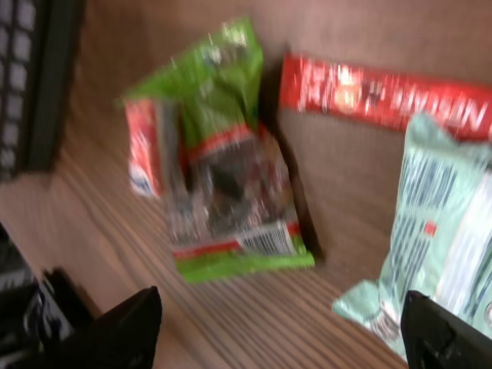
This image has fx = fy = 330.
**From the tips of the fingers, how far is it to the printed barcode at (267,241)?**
It measures 12 cm.

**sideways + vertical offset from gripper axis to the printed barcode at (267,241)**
Shift 1 cm to the left and 5 cm down.

